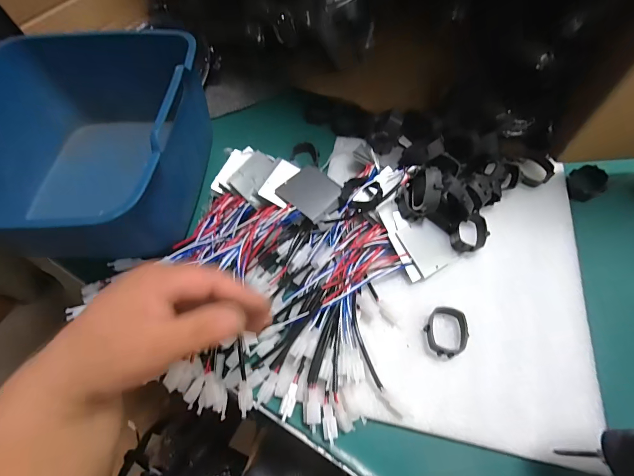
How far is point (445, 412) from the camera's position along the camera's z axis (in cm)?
31.6

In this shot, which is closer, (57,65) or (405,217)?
(405,217)

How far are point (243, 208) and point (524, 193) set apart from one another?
1.184 feet

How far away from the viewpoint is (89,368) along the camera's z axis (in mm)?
190

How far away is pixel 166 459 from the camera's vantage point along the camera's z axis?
81.2cm

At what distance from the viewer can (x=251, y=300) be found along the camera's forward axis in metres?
0.225

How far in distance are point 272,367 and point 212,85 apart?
0.463 meters

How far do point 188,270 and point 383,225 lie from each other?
0.243m

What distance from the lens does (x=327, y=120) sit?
0.521m

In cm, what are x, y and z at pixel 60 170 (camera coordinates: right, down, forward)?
(-39.0, -10.2, 49.8)

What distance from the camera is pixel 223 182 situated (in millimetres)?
432

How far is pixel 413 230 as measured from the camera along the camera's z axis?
38.4 cm

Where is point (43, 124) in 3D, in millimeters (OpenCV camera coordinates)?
(-402, -167, 482)

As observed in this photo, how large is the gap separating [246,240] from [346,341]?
153mm

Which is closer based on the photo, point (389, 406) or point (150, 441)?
point (389, 406)

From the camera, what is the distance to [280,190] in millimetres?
392

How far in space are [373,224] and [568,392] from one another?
253mm

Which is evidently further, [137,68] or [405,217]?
[137,68]

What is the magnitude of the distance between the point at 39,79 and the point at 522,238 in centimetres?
68.8

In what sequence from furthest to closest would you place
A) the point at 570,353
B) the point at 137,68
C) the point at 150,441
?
1. the point at 150,441
2. the point at 137,68
3. the point at 570,353

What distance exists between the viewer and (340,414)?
311 millimetres

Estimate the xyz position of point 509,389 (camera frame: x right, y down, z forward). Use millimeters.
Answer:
(190, 149, 323)

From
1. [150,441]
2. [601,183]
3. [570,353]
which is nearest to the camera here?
[570,353]
